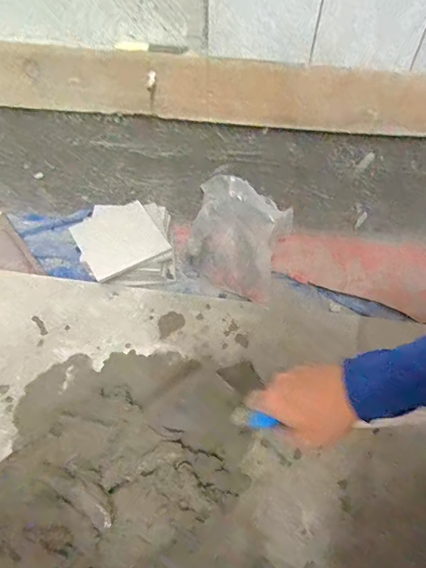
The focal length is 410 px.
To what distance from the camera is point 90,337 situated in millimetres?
754

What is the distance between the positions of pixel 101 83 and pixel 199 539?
69.1 centimetres

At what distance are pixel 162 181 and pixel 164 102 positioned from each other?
0.176m

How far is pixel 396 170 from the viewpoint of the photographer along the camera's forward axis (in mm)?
796

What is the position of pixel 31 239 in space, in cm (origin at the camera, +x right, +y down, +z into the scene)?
(-38.7, -9.4, 91.6)

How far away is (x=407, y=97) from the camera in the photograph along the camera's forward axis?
2.146 feet

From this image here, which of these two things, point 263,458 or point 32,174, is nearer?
point 263,458

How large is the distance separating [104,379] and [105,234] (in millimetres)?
280

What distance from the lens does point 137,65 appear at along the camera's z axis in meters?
0.648

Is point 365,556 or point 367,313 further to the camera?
point 367,313

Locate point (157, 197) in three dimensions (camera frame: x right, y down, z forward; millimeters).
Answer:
(-113, -178, 873)

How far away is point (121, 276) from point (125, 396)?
0.875 ft

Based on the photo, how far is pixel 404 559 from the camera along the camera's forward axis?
550 millimetres

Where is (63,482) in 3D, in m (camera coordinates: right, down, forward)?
(-0.200, 0.267, 0.554)

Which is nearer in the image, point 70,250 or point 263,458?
point 263,458

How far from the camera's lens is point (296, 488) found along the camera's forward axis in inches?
23.94

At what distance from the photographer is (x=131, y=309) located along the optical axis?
795 millimetres

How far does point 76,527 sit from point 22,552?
7.4 centimetres

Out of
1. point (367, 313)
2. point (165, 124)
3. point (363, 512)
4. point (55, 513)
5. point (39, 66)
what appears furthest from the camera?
point (367, 313)

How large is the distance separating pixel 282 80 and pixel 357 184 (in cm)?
27.8

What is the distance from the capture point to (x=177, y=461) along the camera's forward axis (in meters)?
0.573

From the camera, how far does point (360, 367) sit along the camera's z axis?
0.377m

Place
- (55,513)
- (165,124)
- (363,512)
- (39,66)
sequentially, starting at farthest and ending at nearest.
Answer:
1. (165,124)
2. (39,66)
3. (363,512)
4. (55,513)
